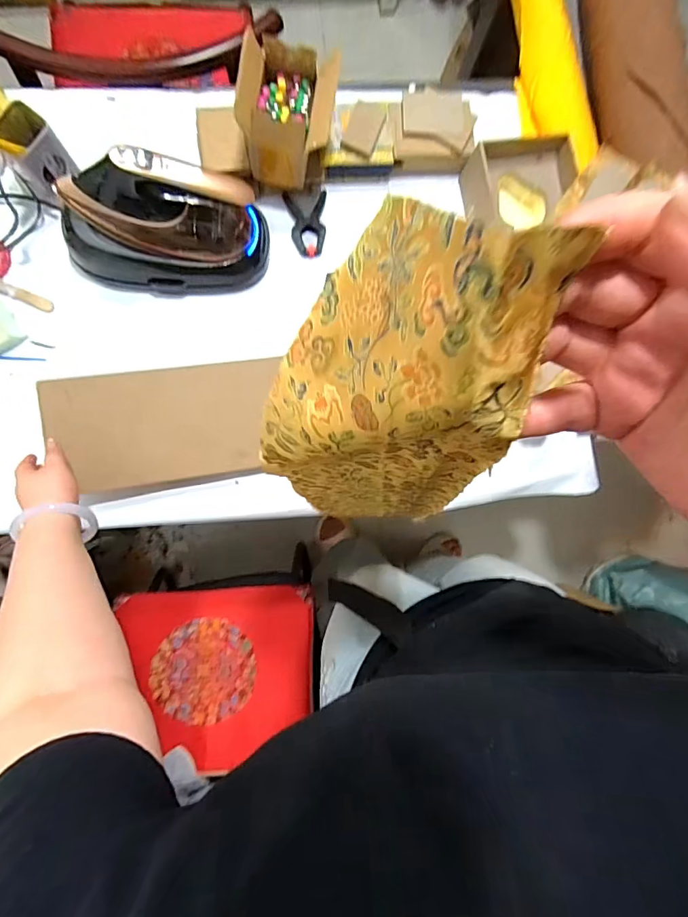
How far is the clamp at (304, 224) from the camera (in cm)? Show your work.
Edges: (304, 194), (309, 258)
True size ~ 10.8 cm
Apparent size = sqrt((309 - 304)**2 + (258 - 194)**2) = 64 px
Focal length ~ 450 px
Depth = focal length * true size / apparent size = 450 * 10.8 / 64 = 75.9 cm
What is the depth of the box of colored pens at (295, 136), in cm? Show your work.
Edges: (294, 46), (273, 190)
True size ~ 21.9 cm
Apparent size = sqrt((294 - 273)**2 + (190 - 46)**2) = 146 px
Depth = focal length * true size / apparent size = 450 * 21.9 / 146 = 67.5 cm
